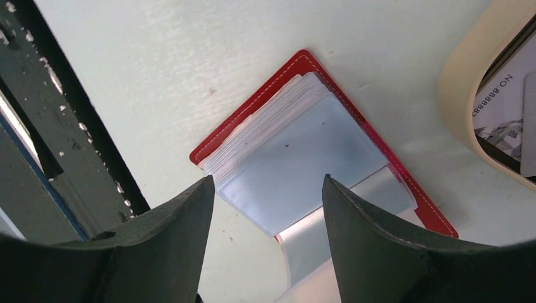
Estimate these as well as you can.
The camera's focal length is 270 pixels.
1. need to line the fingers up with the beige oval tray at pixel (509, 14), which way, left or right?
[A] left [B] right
B
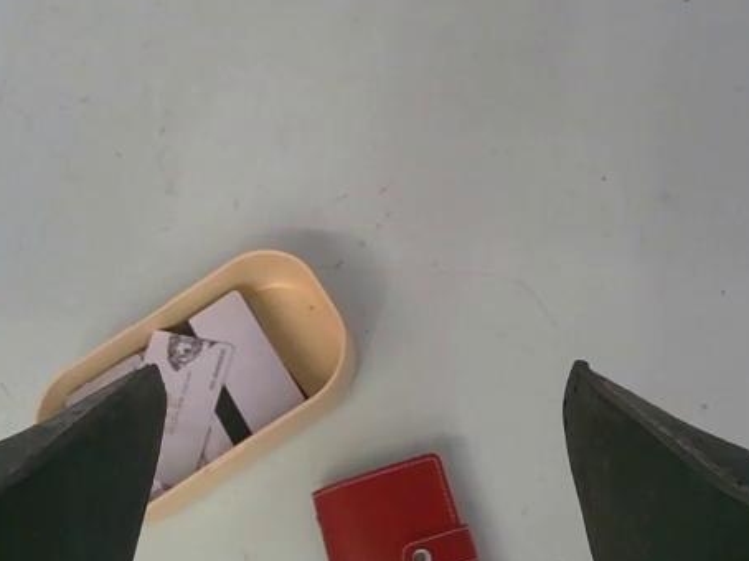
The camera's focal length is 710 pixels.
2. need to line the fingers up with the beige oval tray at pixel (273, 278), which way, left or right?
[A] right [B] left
B
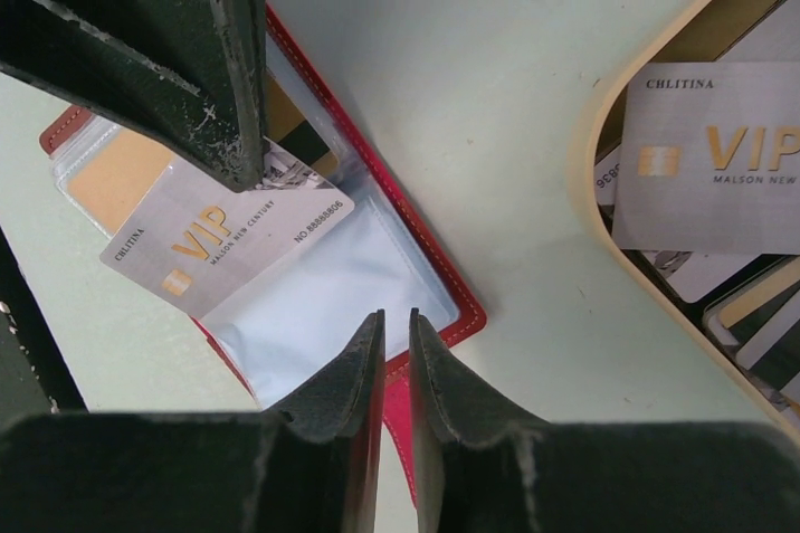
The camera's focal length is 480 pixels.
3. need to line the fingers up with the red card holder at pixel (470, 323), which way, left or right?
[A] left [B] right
B
